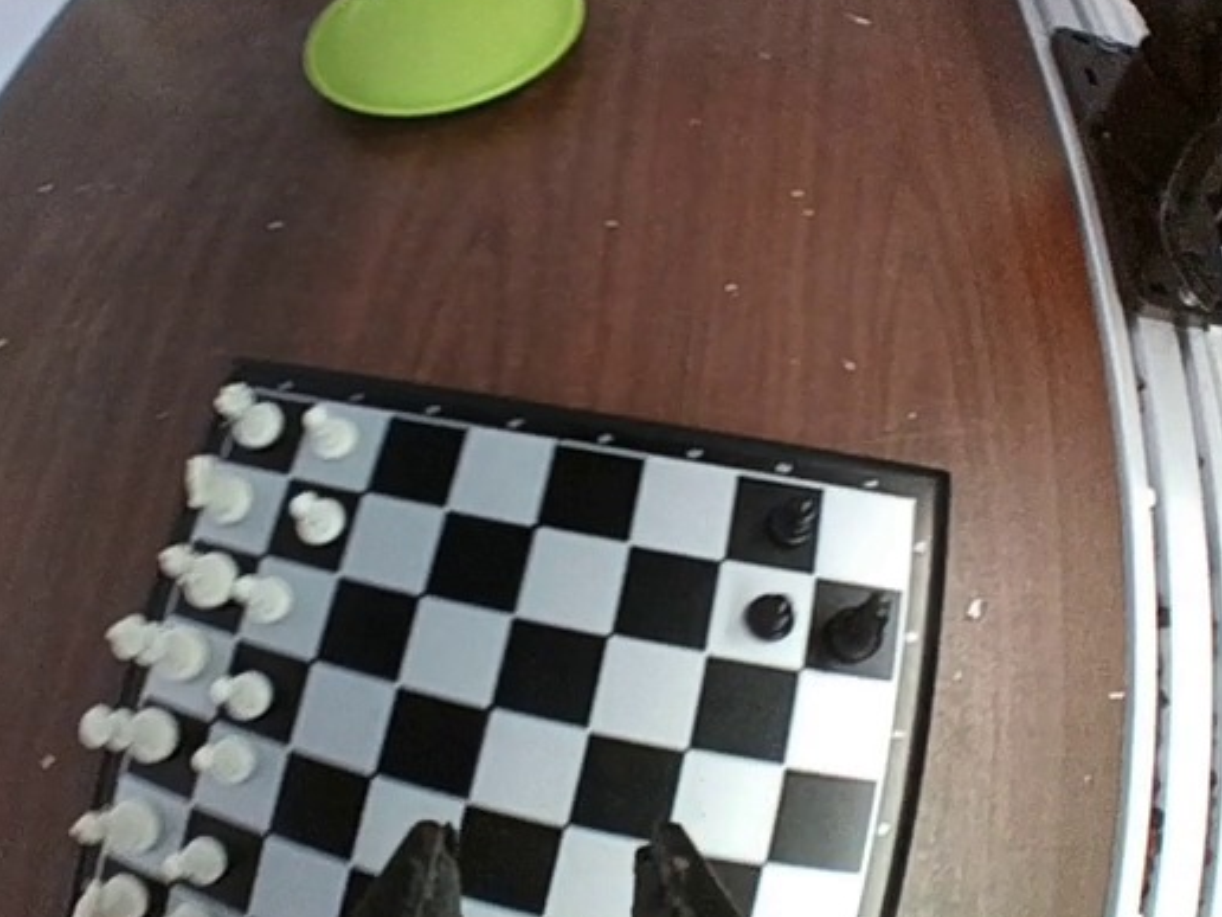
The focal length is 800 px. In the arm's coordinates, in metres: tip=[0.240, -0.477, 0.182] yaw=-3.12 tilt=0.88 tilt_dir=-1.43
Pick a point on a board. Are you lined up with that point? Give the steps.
Board: pixel (519, 659)
Going straight down, the gripper lands at: (614, 826)
Error right in the image ≈ -0.030 m
Error up in the image ≈ 0.054 m
Image right, in the arm's axes = (cos(yaw), sin(yaw)) = (cos(-3.12), sin(-3.12)) = (-1.000, -0.022)
Image up, in the arm's axes = (-sin(yaw), cos(yaw)) = (0.022, -1.000)
Move = error right × image right + error up × image up = -0.030 × (-1.000, -0.022) + 0.054 × (0.022, -1.000) = (0.031, -0.053) m
Target = tip + move = (0.240, -0.477) + (0.031, -0.053) = (0.271, -0.530) m
Length of the move = √(0.031² + (-0.053)²) = 0.061 m
Lined up (within 0.02 m)? 0.061 ≥ 0.02, so no
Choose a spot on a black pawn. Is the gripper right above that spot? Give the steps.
Black pawn: pixel (856, 633)
Going straight down, the gripper lands at: (614, 826)
Error right in the image ≈ 0.079 m
Error up in the image ≈ 0.056 m
Image right, in the arm's axes = (cos(yaw), sin(yaw)) = (cos(-3.12), sin(-3.12)) = (-1.000, -0.022)
Image up, in the arm's axes = (-sin(yaw), cos(yaw)) = (0.022, -1.000)
Move = error right × image right + error up × image up = 0.079 × (-1.000, -0.022) + 0.056 × (0.022, -1.000) = (-0.078, -0.058) m
Target = tip + move = (0.240, -0.477) + (-0.078, -0.058) = (0.162, -0.535) m
Length of the move = √((-0.078)² + (-0.058)²) = 0.097 m
Lined up (within 0.02 m)? 0.097 ≥ 0.02, so no
